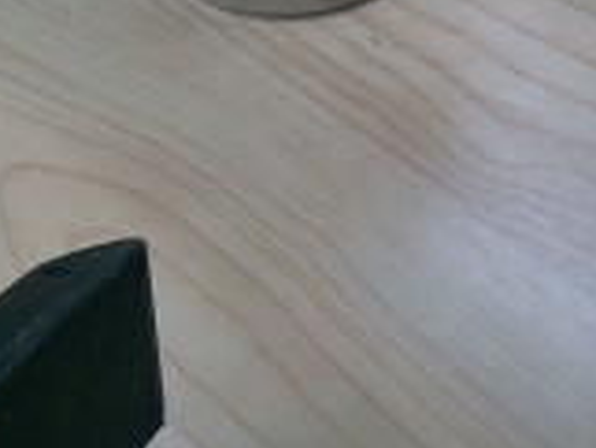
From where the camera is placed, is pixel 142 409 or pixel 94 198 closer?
pixel 142 409

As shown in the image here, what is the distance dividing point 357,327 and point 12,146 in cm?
7.6

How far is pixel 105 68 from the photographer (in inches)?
6.47

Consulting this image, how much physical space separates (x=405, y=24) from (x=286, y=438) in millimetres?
81

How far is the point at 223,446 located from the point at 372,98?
66 millimetres

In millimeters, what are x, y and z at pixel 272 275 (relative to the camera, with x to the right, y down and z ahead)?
(-4, 8, 135)

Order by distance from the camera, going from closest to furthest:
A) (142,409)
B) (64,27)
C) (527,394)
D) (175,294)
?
(142,409) → (527,394) → (175,294) → (64,27)

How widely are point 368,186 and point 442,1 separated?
4.4 centimetres

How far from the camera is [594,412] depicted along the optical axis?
11.2 cm

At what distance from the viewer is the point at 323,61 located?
0.506 ft

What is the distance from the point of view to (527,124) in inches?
5.43

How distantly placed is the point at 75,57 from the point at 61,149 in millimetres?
22

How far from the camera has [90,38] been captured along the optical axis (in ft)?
0.554

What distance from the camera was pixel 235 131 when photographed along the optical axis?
0.493ft

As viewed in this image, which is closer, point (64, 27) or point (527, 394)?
point (527, 394)

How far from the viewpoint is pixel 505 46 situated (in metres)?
0.147

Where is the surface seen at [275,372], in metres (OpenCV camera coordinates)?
(-0.003, 0.023, 0.127)

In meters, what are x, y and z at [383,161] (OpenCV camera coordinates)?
(0.015, -0.011, 0.141)

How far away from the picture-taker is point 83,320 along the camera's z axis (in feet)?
0.249

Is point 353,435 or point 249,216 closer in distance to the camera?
point 353,435

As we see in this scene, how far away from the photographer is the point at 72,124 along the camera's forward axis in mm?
159

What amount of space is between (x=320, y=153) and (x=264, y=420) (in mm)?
48

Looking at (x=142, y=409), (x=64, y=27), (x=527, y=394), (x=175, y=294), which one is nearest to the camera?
(x=142, y=409)
